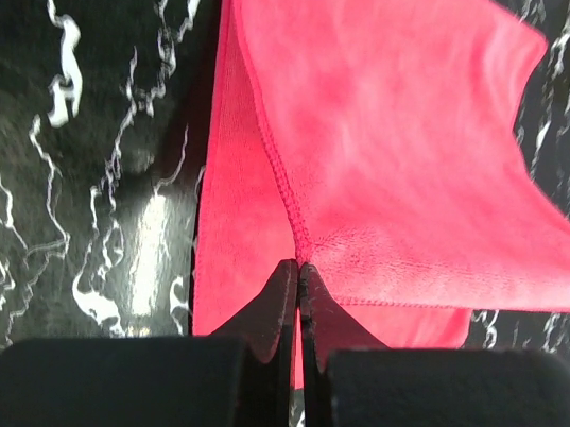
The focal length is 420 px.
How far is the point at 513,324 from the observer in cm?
46.2

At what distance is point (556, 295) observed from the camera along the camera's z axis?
25.7cm

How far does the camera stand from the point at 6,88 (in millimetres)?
206

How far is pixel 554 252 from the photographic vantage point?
0.904 feet

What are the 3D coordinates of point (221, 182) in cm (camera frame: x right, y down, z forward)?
(-4.0, -2.0, 26.4)

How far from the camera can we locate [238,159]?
266mm

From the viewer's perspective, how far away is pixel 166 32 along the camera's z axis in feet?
0.767

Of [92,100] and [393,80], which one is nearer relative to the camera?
[92,100]

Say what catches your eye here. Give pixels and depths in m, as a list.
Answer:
- bright red-pink square terry towel (411, 164): 0.296 m

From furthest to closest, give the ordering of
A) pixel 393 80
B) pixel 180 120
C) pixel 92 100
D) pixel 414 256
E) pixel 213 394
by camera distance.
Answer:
pixel 393 80
pixel 180 120
pixel 92 100
pixel 414 256
pixel 213 394

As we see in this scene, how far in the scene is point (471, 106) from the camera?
342 millimetres

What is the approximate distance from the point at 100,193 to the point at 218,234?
0.074 m

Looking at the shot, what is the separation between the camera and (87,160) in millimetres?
228

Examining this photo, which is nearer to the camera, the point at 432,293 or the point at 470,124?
the point at 432,293

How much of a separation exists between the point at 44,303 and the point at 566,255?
336 millimetres

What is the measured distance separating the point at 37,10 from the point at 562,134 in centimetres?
48.0

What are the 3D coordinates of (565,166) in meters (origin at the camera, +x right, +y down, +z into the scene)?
(0.317, -0.054, 0.450)

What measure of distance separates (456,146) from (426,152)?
39 millimetres
